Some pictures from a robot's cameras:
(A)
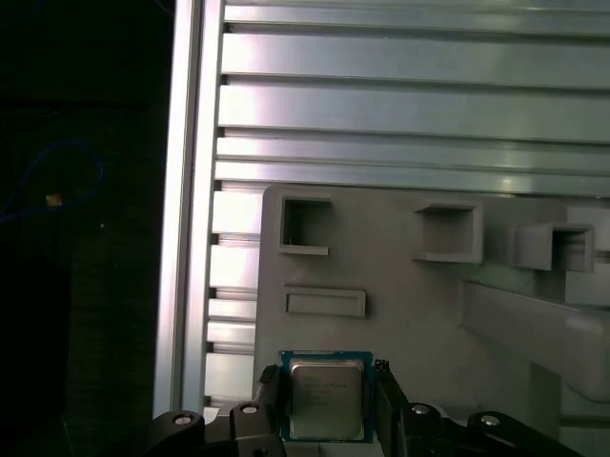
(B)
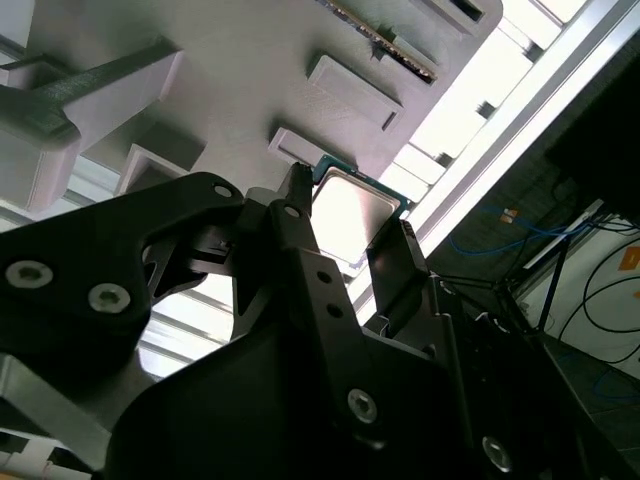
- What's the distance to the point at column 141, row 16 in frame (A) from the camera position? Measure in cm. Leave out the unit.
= 116.0
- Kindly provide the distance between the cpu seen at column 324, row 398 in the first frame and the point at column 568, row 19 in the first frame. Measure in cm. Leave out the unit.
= 31.8
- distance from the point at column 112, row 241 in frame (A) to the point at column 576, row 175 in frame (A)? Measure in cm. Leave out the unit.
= 117.0
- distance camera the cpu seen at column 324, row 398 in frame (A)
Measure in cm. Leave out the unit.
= 14.3
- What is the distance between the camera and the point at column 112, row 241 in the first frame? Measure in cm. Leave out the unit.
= 113.9
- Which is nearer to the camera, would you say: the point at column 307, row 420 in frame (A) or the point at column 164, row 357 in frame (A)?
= point at column 307, row 420 in frame (A)
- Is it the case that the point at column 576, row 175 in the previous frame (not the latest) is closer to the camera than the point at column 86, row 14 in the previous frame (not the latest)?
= yes
